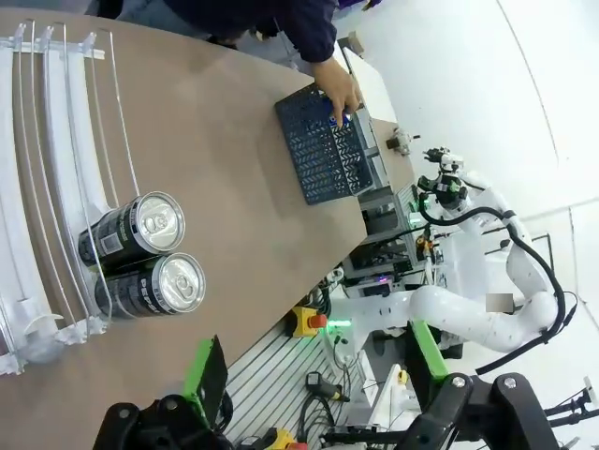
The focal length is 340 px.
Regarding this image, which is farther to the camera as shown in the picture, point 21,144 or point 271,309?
point 271,309

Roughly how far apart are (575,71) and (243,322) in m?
4.196

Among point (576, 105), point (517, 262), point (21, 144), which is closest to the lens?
point (21, 144)

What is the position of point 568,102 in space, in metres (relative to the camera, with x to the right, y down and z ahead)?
(2.881, -1.536, 2.696)

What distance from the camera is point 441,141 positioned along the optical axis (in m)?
3.508

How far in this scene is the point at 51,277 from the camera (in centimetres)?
29.7

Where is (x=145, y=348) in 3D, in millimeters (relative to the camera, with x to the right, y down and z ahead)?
(-207, 135, 387)

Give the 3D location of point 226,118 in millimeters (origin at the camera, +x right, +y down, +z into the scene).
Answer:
(-160, -247, 631)

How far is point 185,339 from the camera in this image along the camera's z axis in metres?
0.448

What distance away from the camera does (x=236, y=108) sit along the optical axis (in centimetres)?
66.6

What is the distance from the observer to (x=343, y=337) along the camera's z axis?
1.055 meters

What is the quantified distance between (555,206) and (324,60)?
368.6 centimetres

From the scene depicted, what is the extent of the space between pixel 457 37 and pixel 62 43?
3990 millimetres

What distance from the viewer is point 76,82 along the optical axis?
345 mm

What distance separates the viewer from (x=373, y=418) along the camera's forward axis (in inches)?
40.07

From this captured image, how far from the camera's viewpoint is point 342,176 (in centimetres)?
80.0

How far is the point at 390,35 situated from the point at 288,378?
12.940 feet

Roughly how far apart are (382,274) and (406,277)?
0.756 ft

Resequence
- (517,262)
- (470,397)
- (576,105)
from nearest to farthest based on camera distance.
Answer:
(470,397), (517,262), (576,105)

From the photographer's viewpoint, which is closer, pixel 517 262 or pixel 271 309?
pixel 271 309

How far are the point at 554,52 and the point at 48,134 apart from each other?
4.314 metres

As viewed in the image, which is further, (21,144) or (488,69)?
(488,69)

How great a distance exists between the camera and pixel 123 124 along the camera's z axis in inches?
16.24
